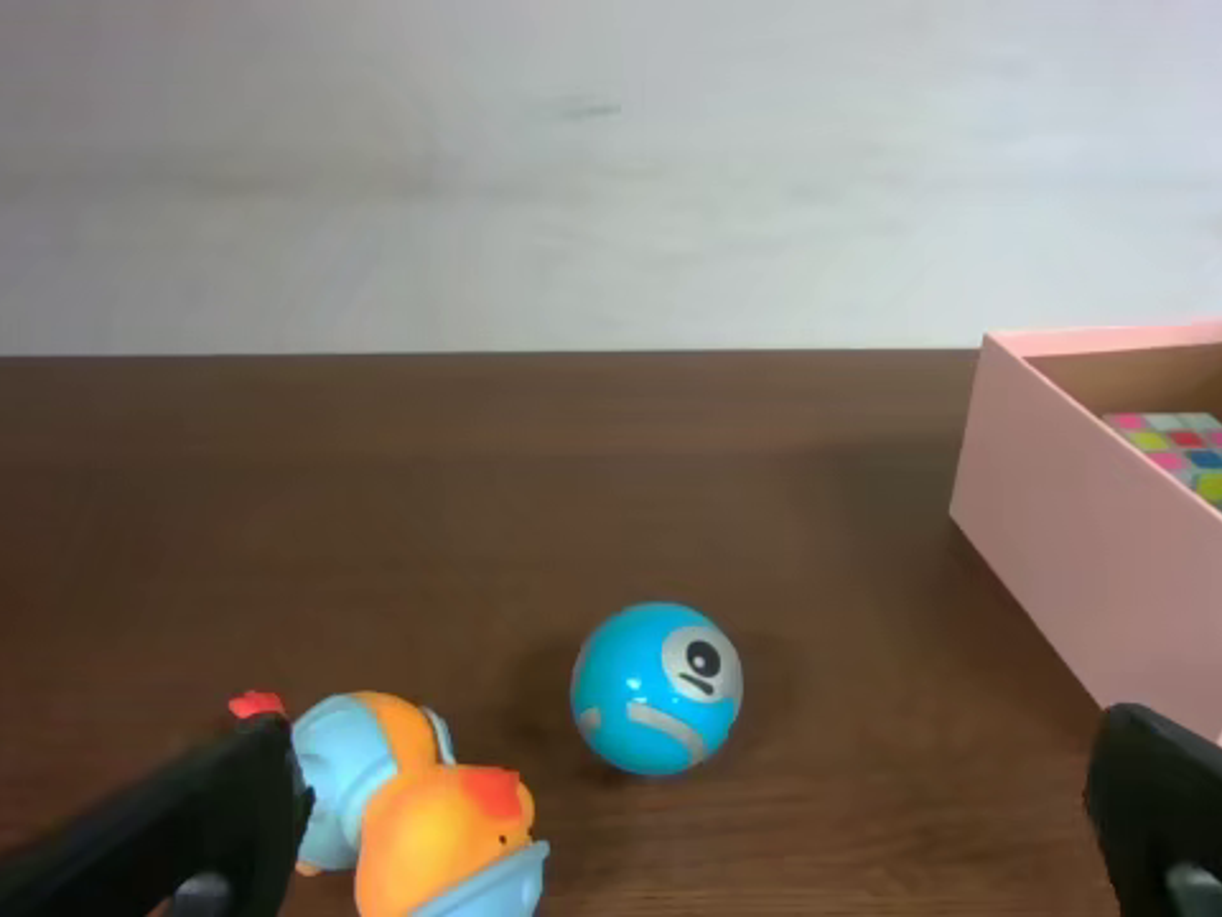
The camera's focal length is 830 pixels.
Prompt: If a person looks straight into the lens, is the multicoloured cube near <1192, 447> on their left side relative to the blue ball near <660, 671>?
Response: yes

Prompt: If a flashlight at the multicoloured cube near <1192, 447> were aimed straight at the blue ball near <660, 671>, which way across the photo would its beam point, right or left?
Response: left

Prompt: In a depth map from this camera where larger values mean farther, would the blue ball near <660, 671> have a smaller value than the multicoloured cube near <1192, 447>?
Response: yes

